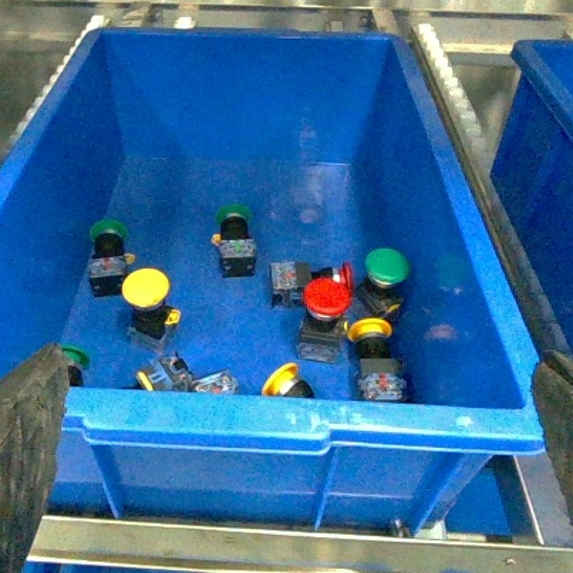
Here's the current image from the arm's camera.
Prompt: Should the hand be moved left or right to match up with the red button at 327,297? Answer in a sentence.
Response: To grasp the red button at 327,297, the jaws have to slide right.

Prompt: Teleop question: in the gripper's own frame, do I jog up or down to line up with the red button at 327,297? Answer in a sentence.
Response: In the gripper's own frame, the vertical direction toward the red button at 327,297 is down.

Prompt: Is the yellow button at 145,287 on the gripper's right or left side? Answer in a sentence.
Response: The yellow button at 145,287 is positioned to the gripper's left.

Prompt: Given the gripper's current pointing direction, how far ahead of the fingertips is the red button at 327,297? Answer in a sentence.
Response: The remaining forward travel before the fingers are even with the red button at 327,297 is 32.5 centimetres.

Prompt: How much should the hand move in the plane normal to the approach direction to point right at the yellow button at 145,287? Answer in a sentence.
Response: In the end effector's frame, pointing the fingers straight at the yellow button at 145,287 calls for a shift of 9.4 centimetres left and 22.1 centimetres down.

